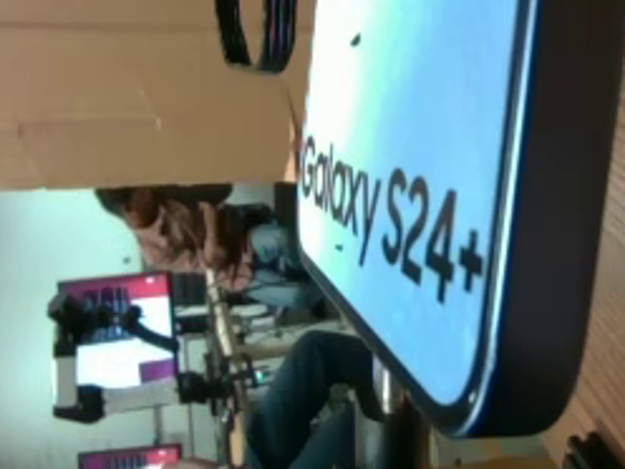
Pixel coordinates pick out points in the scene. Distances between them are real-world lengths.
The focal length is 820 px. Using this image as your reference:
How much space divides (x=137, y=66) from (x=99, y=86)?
3.8 centimetres

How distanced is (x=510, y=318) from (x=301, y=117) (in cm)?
76.6

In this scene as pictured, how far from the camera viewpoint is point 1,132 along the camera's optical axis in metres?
0.762

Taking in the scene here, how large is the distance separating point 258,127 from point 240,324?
2.394 metres

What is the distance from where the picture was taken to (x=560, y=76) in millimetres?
62

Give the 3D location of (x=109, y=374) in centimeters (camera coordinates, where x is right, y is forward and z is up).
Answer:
(-71.9, 308.9, -50.6)

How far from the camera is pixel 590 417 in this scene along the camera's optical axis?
498mm

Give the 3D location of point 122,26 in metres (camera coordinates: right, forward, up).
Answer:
(-0.164, 0.741, 0.183)

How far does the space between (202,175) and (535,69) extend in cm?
77.4

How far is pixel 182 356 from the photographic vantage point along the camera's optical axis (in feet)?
10.017

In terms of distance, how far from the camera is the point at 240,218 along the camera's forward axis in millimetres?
3610

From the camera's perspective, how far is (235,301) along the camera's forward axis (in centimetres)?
344.3

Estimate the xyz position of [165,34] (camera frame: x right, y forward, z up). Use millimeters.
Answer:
(-129, 754, 180)

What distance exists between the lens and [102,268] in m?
3.807

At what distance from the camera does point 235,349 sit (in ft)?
9.302

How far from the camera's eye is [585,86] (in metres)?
0.062

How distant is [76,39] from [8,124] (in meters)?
0.100
